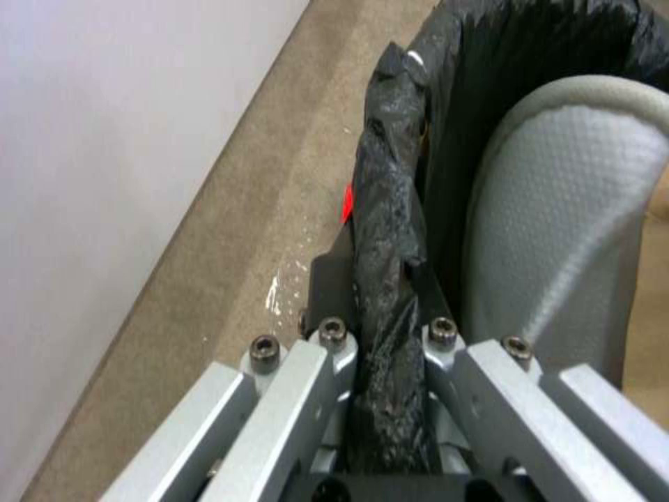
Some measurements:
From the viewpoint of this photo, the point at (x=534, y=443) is 64 millimetres away.
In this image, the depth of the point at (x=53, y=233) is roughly 379 millimetres.
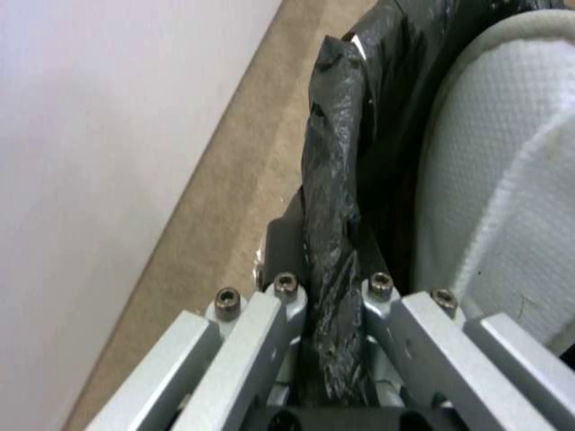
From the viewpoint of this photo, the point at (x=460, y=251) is 138 millimetres away.
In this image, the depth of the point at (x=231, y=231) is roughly 590 millimetres.
